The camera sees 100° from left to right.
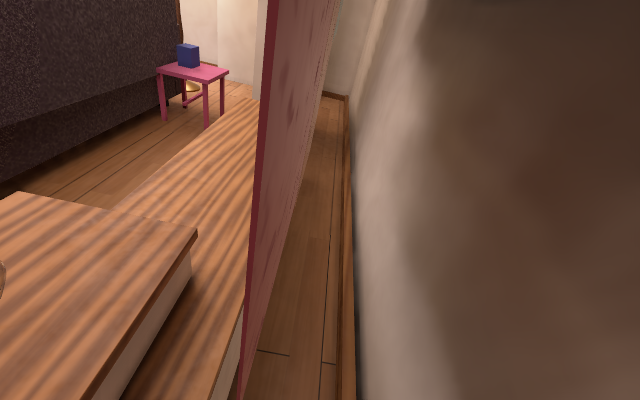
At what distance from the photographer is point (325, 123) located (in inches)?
128.83

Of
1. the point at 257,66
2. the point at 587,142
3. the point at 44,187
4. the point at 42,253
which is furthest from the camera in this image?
the point at 257,66

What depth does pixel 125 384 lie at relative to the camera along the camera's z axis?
49.6 cm

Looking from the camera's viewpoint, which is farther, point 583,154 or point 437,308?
point 437,308

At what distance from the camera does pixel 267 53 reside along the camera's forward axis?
0.259ft

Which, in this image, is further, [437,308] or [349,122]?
[349,122]

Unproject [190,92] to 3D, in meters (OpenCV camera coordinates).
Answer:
(-1.512, -1.255, 3.162)

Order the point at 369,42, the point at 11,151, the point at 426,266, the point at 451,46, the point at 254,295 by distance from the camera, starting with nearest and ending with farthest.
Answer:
the point at 254,295
the point at 426,266
the point at 451,46
the point at 11,151
the point at 369,42

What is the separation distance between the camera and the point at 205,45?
3974 millimetres

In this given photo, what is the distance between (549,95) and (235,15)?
12.967ft

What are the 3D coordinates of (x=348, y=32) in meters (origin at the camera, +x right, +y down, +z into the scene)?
(0.394, -2.313, 3.740)

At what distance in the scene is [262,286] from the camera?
0.695 feet

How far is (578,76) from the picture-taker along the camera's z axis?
1.265ft

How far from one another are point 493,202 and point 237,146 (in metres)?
1.126

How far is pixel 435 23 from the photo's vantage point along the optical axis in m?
1.035

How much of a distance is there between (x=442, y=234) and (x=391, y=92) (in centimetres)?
109.8

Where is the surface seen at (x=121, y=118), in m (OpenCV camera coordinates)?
(-1.474, -0.605, 2.011)

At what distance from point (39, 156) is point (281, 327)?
1.600 meters

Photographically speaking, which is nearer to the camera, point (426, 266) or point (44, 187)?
point (426, 266)

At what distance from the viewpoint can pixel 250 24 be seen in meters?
3.457

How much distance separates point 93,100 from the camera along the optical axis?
1.736 m

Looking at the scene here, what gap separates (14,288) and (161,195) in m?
0.510

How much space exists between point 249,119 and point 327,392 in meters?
1.417
